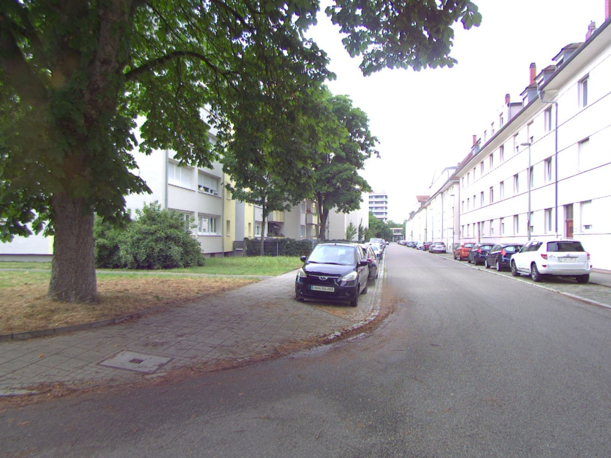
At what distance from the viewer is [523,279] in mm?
15476

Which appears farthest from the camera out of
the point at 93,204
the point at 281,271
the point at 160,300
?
the point at 281,271

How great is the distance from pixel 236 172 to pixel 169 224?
13.0 metres

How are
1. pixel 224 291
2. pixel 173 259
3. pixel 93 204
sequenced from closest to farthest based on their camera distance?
pixel 93 204 → pixel 224 291 → pixel 173 259

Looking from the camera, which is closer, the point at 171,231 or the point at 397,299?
the point at 397,299

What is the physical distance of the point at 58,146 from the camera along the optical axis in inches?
220

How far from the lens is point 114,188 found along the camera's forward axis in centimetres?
616

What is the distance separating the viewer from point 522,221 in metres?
28.5

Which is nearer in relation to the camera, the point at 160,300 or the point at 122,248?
the point at 160,300

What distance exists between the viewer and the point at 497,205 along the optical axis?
113 feet

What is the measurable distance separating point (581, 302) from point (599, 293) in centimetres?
225

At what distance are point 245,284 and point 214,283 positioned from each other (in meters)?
1.07

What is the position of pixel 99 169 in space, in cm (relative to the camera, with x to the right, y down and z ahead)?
(-336, -94, 614)

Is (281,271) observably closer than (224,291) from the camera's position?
No

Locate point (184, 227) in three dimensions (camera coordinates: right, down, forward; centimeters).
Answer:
(-651, -7, 2040)

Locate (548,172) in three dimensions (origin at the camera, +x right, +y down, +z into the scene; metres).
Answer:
(14.65, -3.24, 24.17)

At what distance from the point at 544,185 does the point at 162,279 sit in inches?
926

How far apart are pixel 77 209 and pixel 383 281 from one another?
11.3m

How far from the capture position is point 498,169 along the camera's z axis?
34279 millimetres

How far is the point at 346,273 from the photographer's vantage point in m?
9.56

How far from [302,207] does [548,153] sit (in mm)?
27141

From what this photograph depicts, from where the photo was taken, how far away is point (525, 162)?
23719 mm

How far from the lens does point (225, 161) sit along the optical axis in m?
26.0
